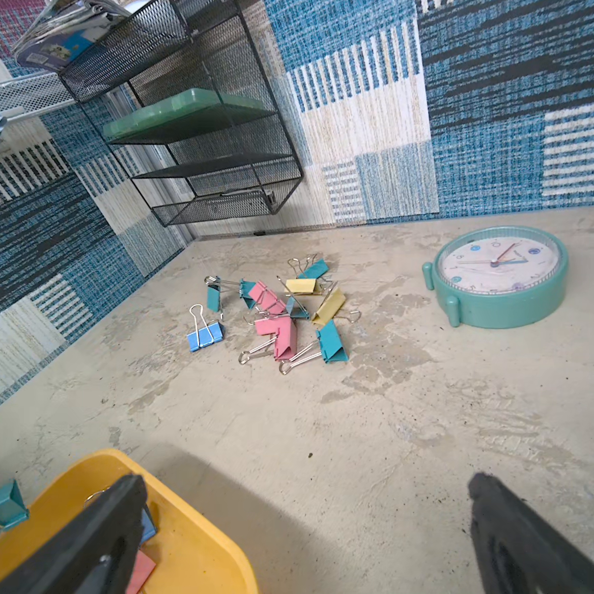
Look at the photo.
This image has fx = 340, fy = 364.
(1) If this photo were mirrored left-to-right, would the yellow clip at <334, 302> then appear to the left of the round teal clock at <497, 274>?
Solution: no
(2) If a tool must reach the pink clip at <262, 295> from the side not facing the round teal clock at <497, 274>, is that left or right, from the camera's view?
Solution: left
